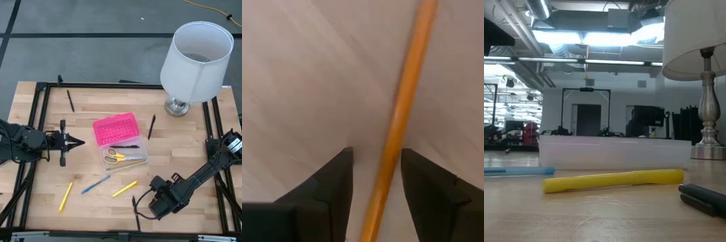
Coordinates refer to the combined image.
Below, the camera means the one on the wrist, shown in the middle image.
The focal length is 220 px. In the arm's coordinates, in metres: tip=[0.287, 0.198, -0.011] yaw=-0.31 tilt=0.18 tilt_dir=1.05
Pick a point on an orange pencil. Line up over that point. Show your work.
Orange pencil: at (401, 117)
Going straight down, the gripper lands at: (377, 157)
Error right in the picture ≈ 0.011 m
Error up in the picture ≈ 0.021 m
Picture right, in the arm's axes = (cos(yaw), sin(yaw)) = (cos(-0.31), sin(-0.31)) = (0.952, -0.305)
Picture up, in the arm's axes = (-sin(yaw), cos(yaw)) = (0.305, 0.952)
Move = error right × picture right + error up × picture up = 0.011 × (0.952, -0.305) + 0.021 × (0.305, 0.952) = (0.017, 0.017) m
Target = tip + move = (0.287, 0.198) + (0.017, 0.017) = (0.304, 0.215) m
Distance to move = √(0.017² + 0.017²) = 0.024 m
Lined up before moving (within 0.02 m)? 0.024 ≥ 0.02, so no
